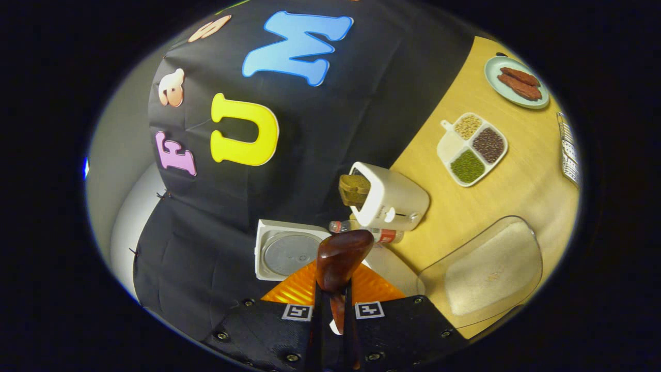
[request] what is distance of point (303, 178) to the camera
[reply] 66.3 centimetres.
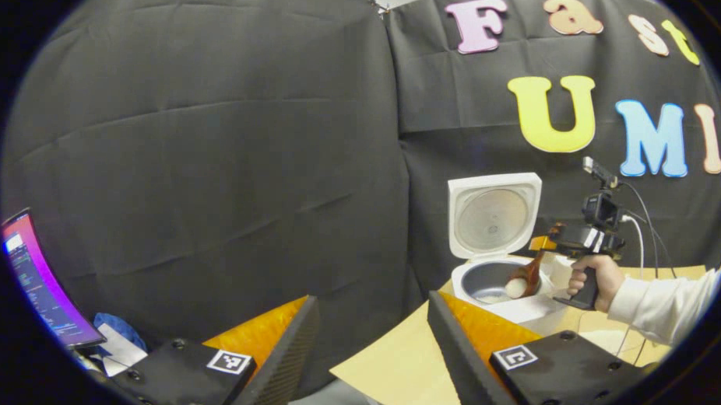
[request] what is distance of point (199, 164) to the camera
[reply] 55.2 centimetres.
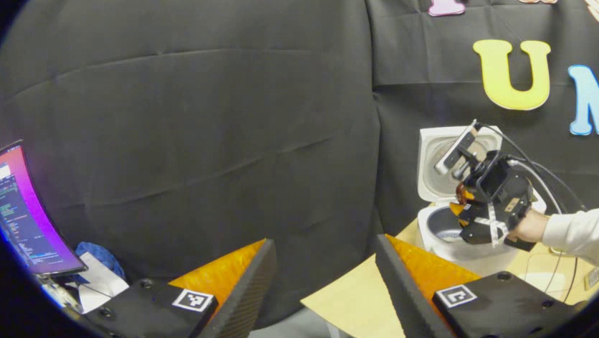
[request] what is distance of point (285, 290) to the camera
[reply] 93.8 centimetres.
